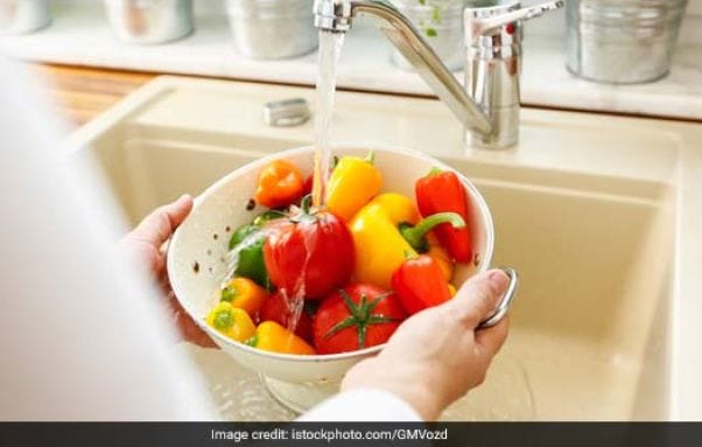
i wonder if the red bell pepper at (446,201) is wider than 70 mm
No
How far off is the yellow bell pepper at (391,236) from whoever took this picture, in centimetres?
Roughly 107.5 cm from the viewpoint.
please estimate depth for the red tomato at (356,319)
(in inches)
About 39.9 in from the camera.
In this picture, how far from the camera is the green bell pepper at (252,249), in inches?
Roughly 42.9 in from the viewpoint.
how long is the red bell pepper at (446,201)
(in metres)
close to 0.079 m
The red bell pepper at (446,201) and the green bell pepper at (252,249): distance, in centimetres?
About 16.1 cm, straight-line.
